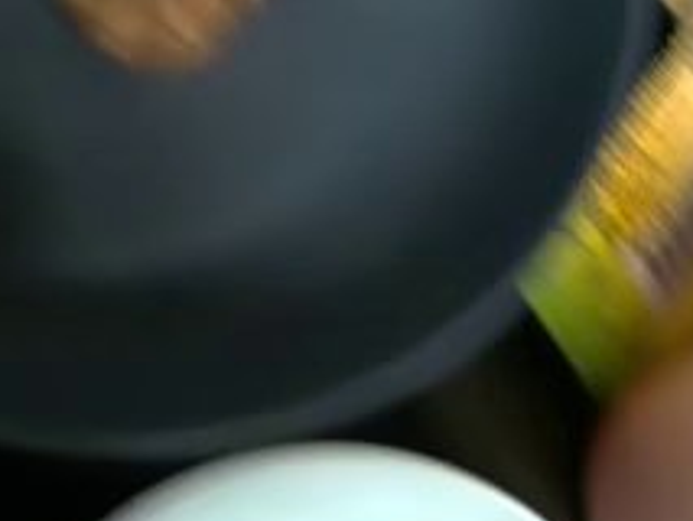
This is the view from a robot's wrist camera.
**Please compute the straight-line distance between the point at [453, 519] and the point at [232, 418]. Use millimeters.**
43 mm

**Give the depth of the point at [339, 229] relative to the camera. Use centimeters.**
22.0 cm

